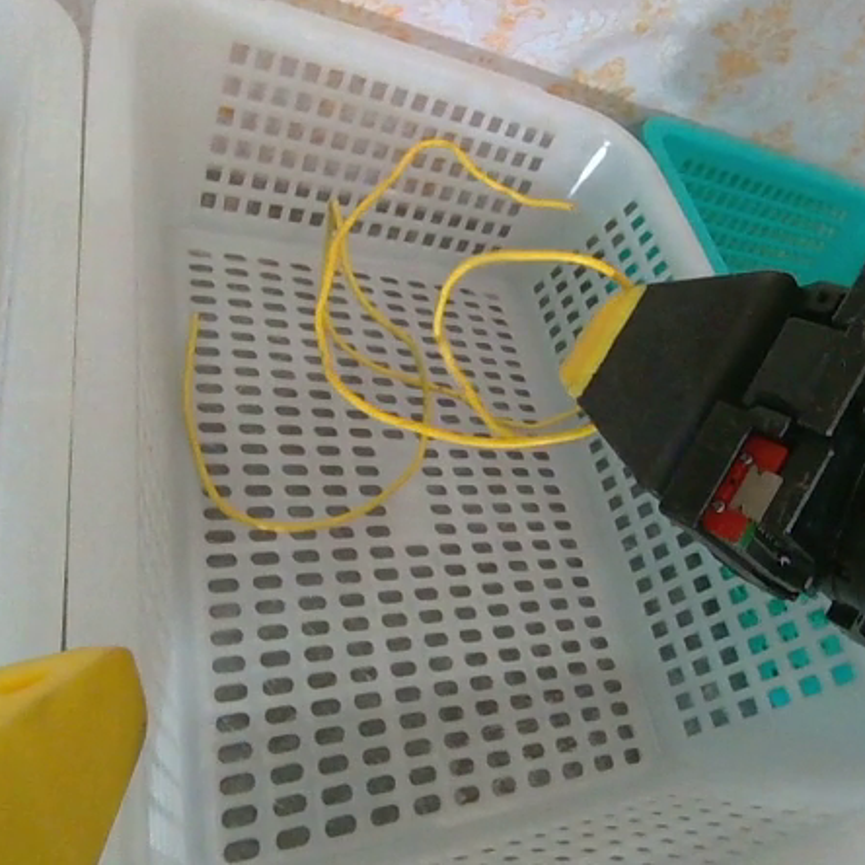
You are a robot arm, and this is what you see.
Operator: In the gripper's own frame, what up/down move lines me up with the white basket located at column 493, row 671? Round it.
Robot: down by 6 inches
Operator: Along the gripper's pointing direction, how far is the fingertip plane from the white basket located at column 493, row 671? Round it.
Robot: 6 inches
